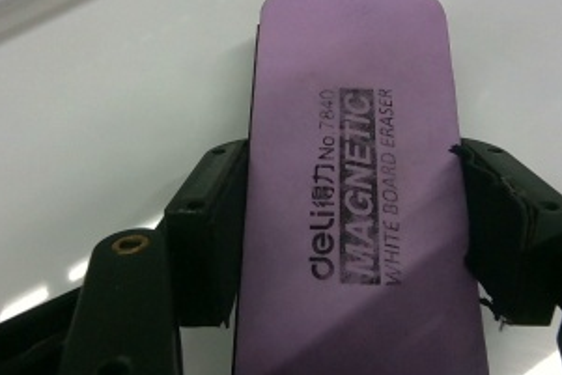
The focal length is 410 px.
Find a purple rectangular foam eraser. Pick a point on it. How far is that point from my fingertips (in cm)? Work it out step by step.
Where the fingertips would meet: at (348, 183), depth ≈ 11.4 cm
Purple rectangular foam eraser: at (359, 291), depth ≈ 7.7 cm
Forward = object depth − fingertip depth = 7.7 − 11.4 = -3.7 cm
Right of the fingertips ≈ -0.1 cm
Down from the fingertips ≈ 1.8 cm
Straight-line distance = √(forward² + right² + down²) = √((-3.7)² + (-0.1)² + 1.8²) = 4.1 cm
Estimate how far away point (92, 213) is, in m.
0.121
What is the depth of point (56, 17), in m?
0.146
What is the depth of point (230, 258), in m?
0.076
